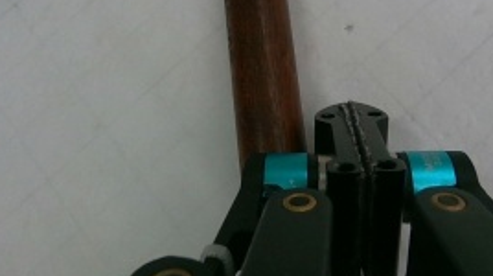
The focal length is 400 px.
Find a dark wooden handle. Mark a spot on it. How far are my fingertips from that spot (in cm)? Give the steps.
Where the fingertips would meet: at (338, 153), depth ~ 11.2 cm
Dark wooden handle: at (267, 103), depth ~ 9.0 cm
Ahead = object depth - fingertip depth = 9.0 - 11.2 = -2.2 cm
Right of the fingertips ~ -1.8 cm
Down from the fingertips ~ -1.3 cm
Total distance = sqrt(ahead**2 + right**2 + down**2) = sqrt((-2.2)**2 + (-1.8)**2 + (-1.3)**2) = 3.1 cm
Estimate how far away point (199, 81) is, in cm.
11.6
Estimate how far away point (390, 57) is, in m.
0.108
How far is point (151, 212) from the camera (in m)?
0.112
